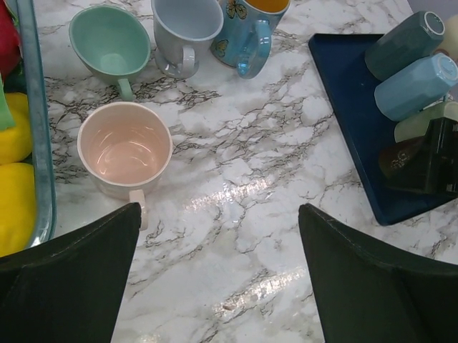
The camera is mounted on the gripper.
If the camera had to face the mug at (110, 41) squarely, which way would it rotate, right or left?
left
Fill the blank with left or right so the sentence is incorrect for the camera view: 'The gripper is not to the ___ of the mug.'
right
